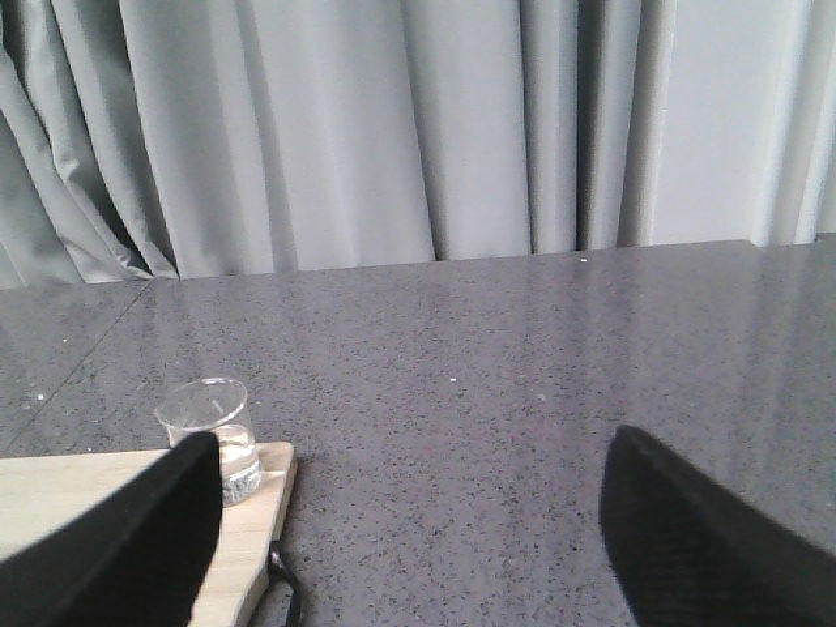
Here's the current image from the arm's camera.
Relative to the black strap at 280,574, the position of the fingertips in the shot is higher.
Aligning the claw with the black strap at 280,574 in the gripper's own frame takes 7.3 cm left and 18.2 cm down.
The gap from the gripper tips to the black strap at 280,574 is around 25.8 cm.
